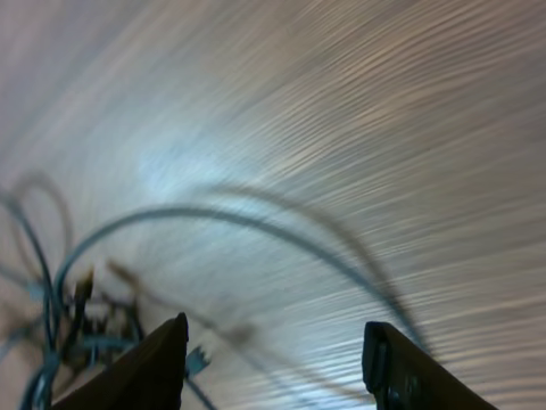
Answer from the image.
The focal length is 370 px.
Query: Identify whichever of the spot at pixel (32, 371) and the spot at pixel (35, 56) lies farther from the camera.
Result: The spot at pixel (32, 371).
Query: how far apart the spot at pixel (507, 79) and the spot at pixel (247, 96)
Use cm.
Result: 14.6 centimetres.
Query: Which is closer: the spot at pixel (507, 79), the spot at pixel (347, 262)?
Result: The spot at pixel (507, 79).
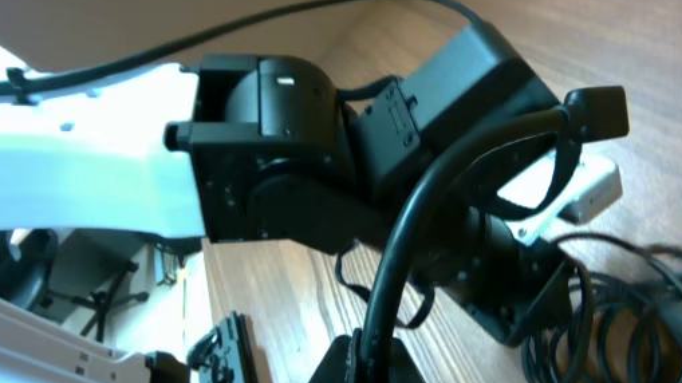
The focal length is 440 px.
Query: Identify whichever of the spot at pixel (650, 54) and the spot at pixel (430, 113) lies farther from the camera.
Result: The spot at pixel (650, 54).
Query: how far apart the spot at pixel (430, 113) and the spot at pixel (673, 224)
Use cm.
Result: 26.0 centimetres.
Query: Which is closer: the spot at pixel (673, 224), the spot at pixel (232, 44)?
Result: The spot at pixel (673, 224).
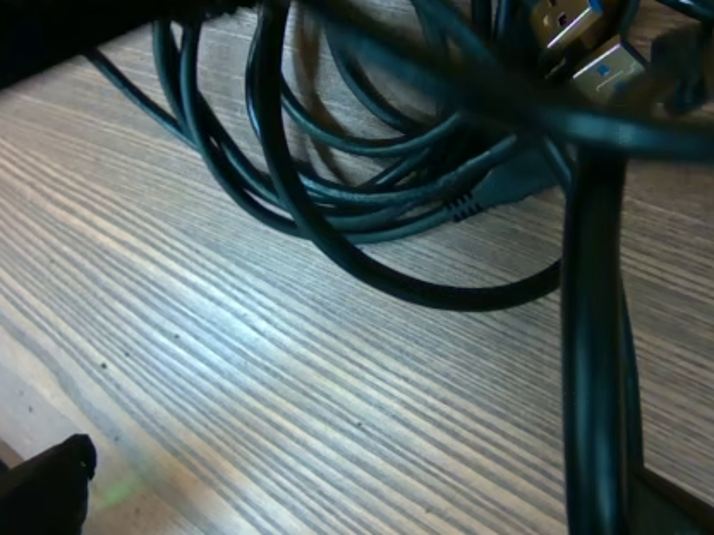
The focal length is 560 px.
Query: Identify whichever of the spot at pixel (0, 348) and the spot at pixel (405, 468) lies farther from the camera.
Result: The spot at pixel (0, 348).
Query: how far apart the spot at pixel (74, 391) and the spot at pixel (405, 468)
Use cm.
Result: 21.4 centimetres.
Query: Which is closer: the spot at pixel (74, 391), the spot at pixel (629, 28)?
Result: The spot at pixel (629, 28).
